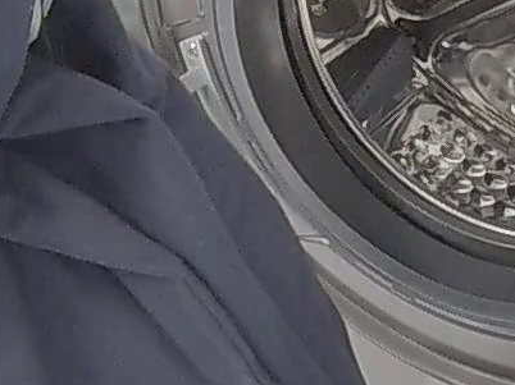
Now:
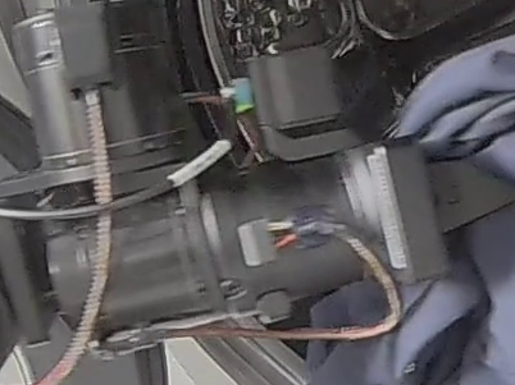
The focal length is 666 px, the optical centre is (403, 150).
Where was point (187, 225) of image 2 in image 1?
moved
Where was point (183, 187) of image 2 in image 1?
moved
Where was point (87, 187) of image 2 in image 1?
moved
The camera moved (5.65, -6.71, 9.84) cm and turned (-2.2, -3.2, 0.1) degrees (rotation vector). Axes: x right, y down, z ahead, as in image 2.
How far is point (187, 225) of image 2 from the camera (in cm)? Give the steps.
In image 1: it moved, so can't triangulate
Depth by eye ≈ 20.8 cm
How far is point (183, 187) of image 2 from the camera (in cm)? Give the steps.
In image 1: it moved, so can't triangulate
Depth by eye ≈ 21.0 cm
